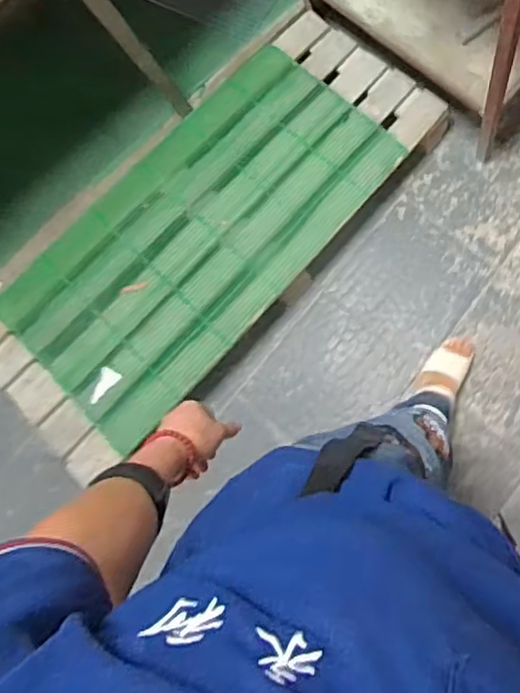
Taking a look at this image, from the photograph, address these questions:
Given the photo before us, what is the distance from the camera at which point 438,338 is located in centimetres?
138.1

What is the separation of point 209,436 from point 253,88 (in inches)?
39.61

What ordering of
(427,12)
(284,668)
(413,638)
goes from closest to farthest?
(284,668) → (413,638) → (427,12)

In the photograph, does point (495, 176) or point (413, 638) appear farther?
point (495, 176)

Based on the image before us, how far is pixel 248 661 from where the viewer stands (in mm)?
252

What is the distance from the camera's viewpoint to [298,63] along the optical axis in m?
1.394

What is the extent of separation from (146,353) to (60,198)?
1.506 ft

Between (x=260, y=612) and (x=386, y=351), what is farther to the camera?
(x=386, y=351)

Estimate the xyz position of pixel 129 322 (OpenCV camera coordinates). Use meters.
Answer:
(-0.267, -0.078, 1.419)

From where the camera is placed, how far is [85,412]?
142.5cm

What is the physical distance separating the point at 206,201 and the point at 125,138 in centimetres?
30.5

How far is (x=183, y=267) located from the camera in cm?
140.2

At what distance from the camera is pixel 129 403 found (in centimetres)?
140.0

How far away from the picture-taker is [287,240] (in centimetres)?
133.6

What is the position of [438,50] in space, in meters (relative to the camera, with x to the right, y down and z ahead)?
(0.398, -0.671, 1.187)

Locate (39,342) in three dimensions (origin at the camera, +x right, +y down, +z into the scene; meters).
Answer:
(-0.455, -0.042, 1.474)

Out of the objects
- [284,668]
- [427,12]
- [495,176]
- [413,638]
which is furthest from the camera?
[495,176]

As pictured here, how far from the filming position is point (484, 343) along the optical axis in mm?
1320

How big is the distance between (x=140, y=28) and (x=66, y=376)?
1018 millimetres

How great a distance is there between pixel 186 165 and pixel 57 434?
0.623m

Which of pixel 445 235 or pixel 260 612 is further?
pixel 445 235

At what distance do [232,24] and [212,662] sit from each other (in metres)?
1.564

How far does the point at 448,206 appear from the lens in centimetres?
138.9
